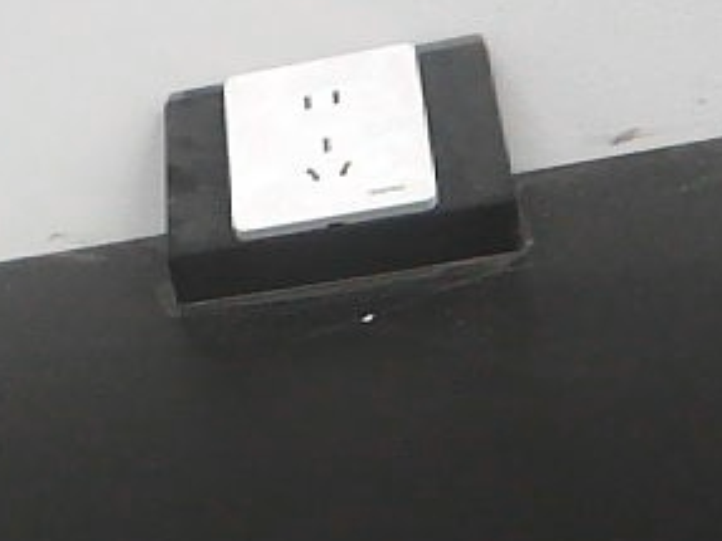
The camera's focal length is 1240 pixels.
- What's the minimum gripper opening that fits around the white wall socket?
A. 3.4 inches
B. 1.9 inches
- A
